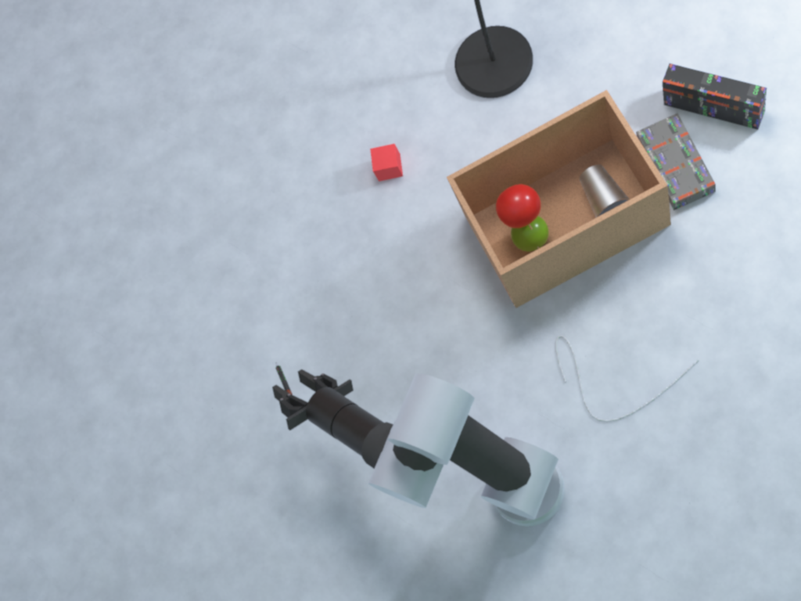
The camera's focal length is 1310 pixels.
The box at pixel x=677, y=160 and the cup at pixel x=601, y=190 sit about 0.14 m from each other.
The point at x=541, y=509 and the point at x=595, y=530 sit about 0.09 m from each other.
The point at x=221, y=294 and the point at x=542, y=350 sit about 0.60 m from each other.
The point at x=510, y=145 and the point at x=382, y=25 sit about 0.47 m from each other.
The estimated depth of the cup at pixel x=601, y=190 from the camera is 2.22 m.
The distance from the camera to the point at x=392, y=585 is 2.15 m.
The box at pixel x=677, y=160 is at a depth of 2.24 m.
